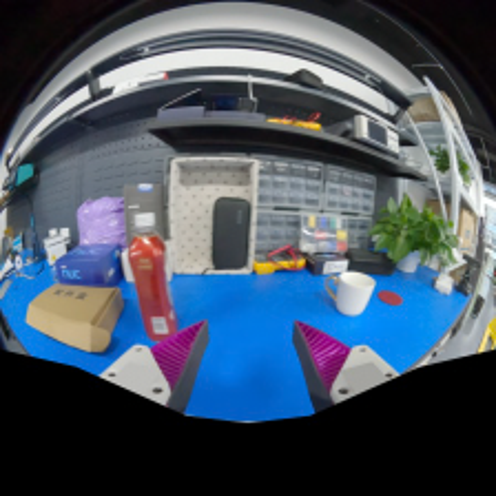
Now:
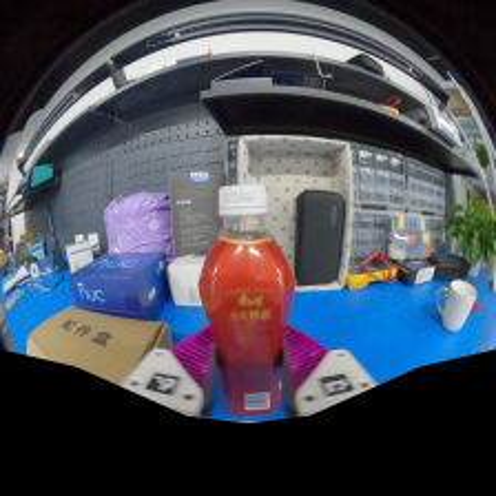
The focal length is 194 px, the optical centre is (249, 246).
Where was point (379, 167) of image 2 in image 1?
[295, 175]
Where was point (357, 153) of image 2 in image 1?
[273, 165]
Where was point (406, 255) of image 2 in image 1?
[316, 249]
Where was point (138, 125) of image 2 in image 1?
[105, 134]
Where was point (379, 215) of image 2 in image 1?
[291, 215]
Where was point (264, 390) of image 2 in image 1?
[159, 315]
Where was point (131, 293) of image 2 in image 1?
[98, 271]
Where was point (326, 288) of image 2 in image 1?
[237, 272]
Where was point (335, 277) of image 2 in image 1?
[244, 264]
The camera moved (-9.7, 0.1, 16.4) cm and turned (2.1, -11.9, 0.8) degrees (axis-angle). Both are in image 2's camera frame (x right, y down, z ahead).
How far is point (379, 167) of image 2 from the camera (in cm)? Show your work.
Same point in image 1: (295, 175)
Lens distortion: too large to triangulate
Estimated depth ≈ 43.1 cm
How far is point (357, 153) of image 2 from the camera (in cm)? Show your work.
Same point in image 1: (273, 165)
Lens distortion: too large to triangulate
Estimated depth ≈ 42.8 cm
